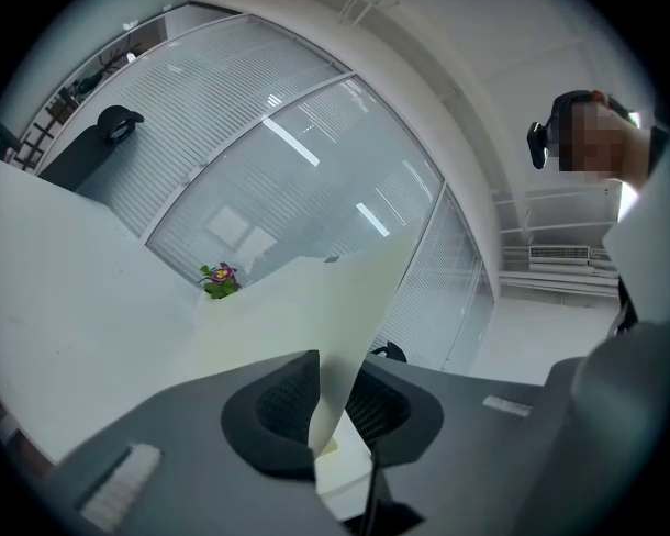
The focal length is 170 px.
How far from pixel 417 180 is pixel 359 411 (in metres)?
1.289

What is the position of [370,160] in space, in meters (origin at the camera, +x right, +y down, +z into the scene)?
(0.201, -0.598, 0.819)

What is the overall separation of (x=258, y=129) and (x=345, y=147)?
0.431 metres

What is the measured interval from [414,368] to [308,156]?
2.724ft

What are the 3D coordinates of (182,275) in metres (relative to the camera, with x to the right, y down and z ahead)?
(-0.547, 0.025, 0.466)

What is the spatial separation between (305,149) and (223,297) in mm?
698

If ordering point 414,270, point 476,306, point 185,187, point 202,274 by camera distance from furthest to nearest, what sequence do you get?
point 476,306 > point 414,270 > point 185,187 > point 202,274

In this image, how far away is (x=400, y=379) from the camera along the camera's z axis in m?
0.063

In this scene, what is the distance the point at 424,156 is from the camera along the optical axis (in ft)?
3.453

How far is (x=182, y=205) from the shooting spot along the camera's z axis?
45.5 cm

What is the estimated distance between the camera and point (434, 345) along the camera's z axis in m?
1.145

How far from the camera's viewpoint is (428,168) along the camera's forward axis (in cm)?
107.7

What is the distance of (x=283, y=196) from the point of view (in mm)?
629

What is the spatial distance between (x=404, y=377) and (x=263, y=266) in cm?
62.8

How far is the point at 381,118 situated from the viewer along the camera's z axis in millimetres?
860

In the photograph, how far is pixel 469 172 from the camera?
1.390 m

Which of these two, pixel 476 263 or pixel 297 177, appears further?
pixel 476 263

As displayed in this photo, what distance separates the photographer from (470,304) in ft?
4.676

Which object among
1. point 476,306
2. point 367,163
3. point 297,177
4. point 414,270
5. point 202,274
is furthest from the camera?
point 476,306

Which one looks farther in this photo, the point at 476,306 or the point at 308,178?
the point at 476,306

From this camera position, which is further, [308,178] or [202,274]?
[308,178]

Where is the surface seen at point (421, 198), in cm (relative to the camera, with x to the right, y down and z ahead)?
(59.6, -48.2, 102.1)

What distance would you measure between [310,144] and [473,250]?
1846 millimetres
